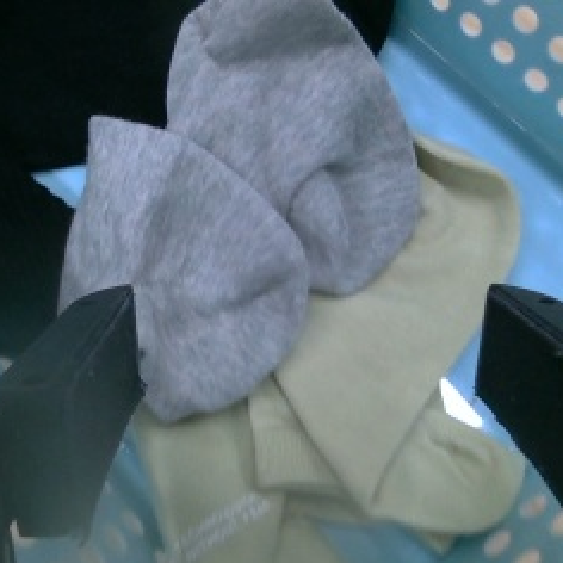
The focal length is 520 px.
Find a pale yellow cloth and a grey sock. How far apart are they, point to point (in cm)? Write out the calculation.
Pale yellow cloth: pixel (342, 447), depth: about 15.2 cm
Grey sock: pixel (282, 101), depth: about 16.1 cm
Gap across the image: about 10.6 cm
Depth gap = 16.1 - 15.2 = 0.9 cm
Distance = sqrt(gap across the image^2 + depth gap^2) = sqrt(10.6^2 + 0.9^2) = 10.6 cm
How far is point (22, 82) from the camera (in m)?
0.195
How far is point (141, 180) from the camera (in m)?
0.153
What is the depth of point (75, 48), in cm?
19.7
